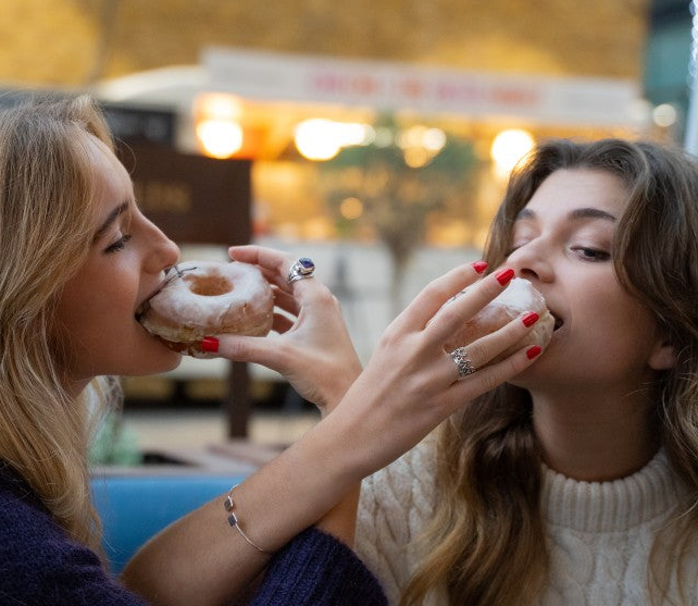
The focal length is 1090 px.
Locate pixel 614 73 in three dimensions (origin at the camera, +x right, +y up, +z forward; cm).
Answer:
(313, 270, 1300)

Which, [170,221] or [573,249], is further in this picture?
[170,221]

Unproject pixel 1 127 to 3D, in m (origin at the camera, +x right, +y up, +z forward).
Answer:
(-0.44, 0.22, 1.37)

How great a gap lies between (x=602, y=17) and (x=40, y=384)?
12623 millimetres

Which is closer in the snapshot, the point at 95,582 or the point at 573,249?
the point at 95,582

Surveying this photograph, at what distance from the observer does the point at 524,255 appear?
159 cm

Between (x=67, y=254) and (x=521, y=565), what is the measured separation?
79cm

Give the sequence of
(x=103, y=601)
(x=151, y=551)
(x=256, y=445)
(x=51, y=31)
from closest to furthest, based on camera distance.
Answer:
1. (x=103, y=601)
2. (x=151, y=551)
3. (x=256, y=445)
4. (x=51, y=31)

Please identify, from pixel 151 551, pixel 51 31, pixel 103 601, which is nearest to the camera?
pixel 103 601

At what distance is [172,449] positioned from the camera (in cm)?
314

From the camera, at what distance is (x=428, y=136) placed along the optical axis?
357 inches

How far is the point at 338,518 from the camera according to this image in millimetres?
1324

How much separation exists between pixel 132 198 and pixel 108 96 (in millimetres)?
9486

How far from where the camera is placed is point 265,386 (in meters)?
9.18

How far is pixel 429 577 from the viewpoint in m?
1.56

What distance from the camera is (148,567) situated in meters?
1.44

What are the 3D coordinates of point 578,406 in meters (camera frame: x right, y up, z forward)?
(0.35, -0.16, 1.64)

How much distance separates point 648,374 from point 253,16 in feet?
34.7

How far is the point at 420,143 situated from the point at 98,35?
4107 millimetres

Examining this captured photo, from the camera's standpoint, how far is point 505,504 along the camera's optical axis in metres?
1.66

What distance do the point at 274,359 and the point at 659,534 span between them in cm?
65

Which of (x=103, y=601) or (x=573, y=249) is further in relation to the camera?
(x=573, y=249)

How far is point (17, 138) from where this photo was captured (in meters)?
1.36
